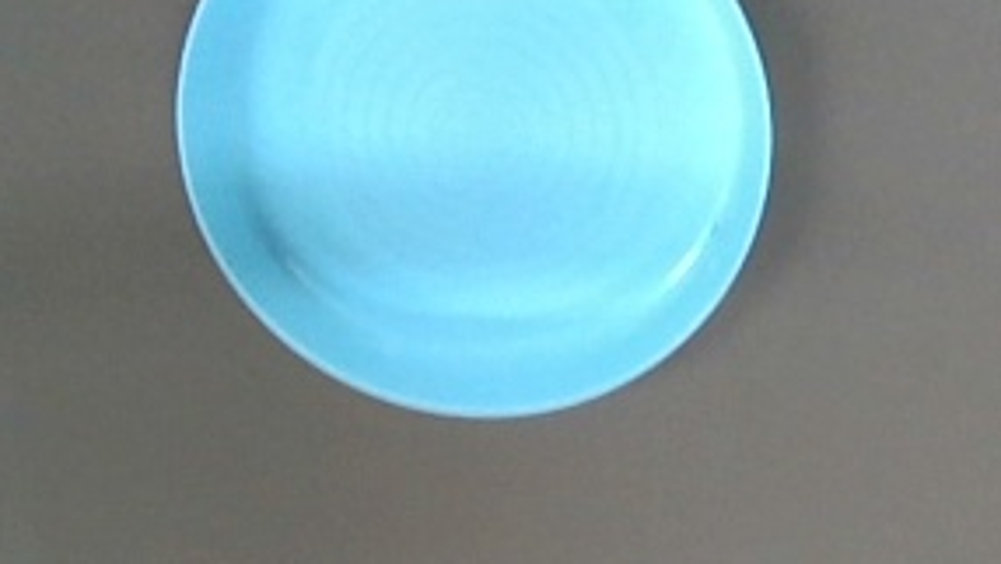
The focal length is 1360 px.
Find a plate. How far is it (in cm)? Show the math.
Location: (477, 96)
Edges: (180, 126), (768, 126)
Apparent span = 768 - 180 = 588 px
Physical span: about 18.3 cm
Distance from the camera = focal length * physical span / apparent span = 1360 * 18.3 / 588 = 42.3 cm
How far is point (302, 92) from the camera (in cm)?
42.9
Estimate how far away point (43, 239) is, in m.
0.449
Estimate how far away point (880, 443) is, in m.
0.466
